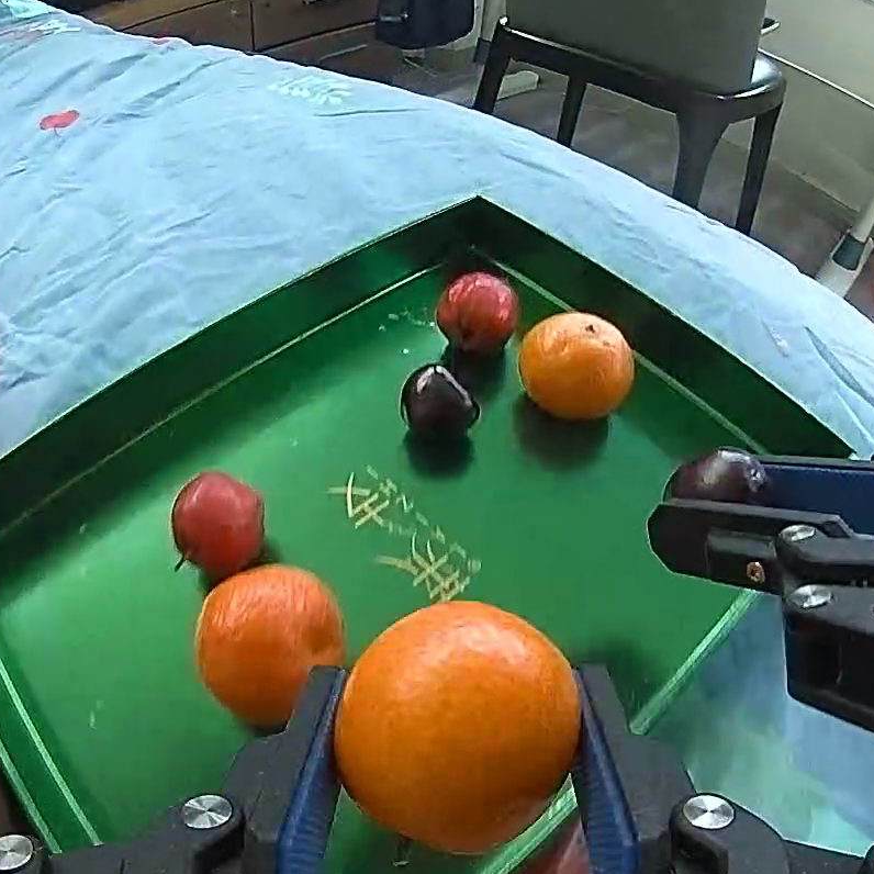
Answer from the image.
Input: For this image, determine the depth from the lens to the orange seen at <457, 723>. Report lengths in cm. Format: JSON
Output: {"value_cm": 9.0}
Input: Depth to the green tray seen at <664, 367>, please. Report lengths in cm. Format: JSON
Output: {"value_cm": 28.5}
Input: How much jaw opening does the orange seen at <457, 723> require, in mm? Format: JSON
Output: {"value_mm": 36}
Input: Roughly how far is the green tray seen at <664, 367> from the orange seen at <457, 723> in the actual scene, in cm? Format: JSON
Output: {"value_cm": 23.6}
